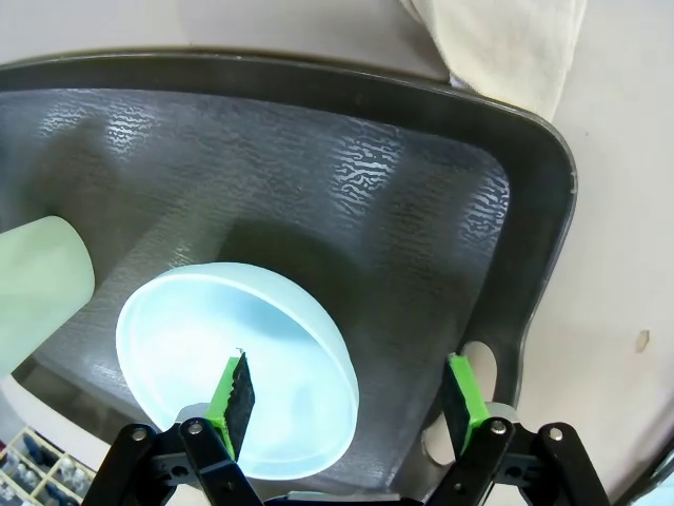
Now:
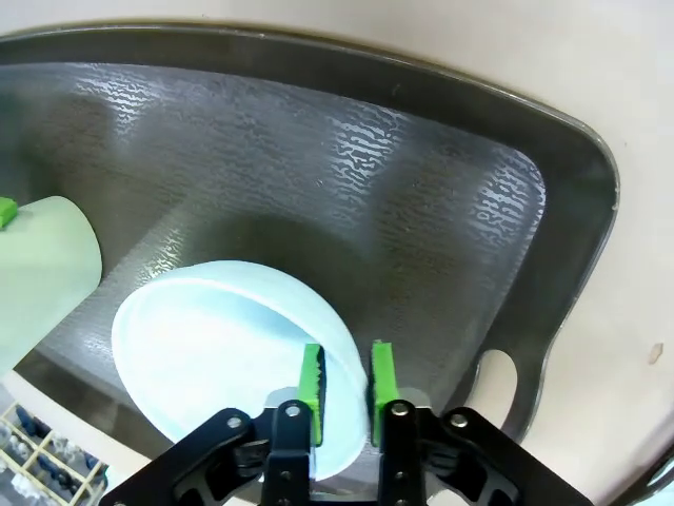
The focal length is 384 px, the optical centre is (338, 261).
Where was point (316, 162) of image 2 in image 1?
[295, 171]
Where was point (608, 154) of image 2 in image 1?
[560, 141]
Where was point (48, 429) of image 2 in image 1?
[56, 457]
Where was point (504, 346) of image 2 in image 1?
[483, 337]
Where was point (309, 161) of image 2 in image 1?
[288, 170]
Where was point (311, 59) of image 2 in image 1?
[283, 76]
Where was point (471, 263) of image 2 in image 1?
[444, 257]
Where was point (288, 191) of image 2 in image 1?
[270, 198]
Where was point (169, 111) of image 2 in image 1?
[162, 130]
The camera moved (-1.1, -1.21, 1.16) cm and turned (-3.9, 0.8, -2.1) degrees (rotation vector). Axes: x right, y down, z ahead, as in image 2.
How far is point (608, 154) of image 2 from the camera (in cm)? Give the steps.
Same point in image 1: (560, 141)
Lens distortion: too large to triangulate
Depth by eye ≈ 10.1 cm
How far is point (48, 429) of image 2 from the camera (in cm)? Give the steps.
Same point in image 1: (56, 457)
Lens distortion: too large to triangulate
Depth by eye ≈ 222.3 cm
